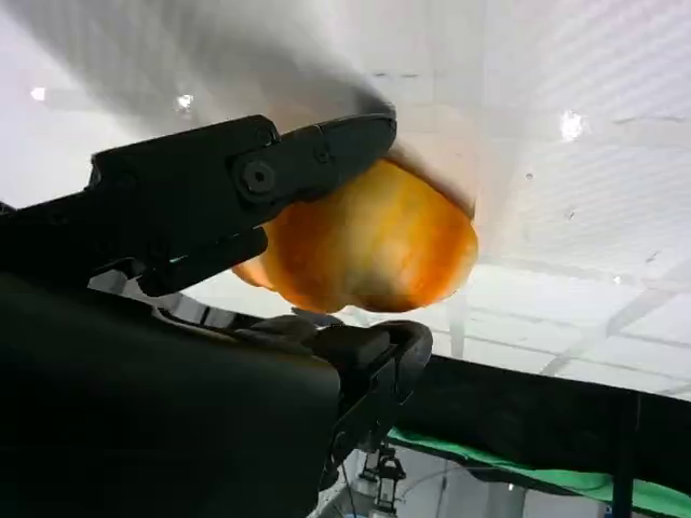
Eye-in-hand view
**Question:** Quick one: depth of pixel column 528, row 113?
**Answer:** 10.7 cm.

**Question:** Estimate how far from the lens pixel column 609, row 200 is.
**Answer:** 13.0 cm.

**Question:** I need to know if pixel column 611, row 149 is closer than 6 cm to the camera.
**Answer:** No.

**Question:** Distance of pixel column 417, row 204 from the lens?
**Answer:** 13.6 cm.

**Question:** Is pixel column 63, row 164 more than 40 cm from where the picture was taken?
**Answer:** No.

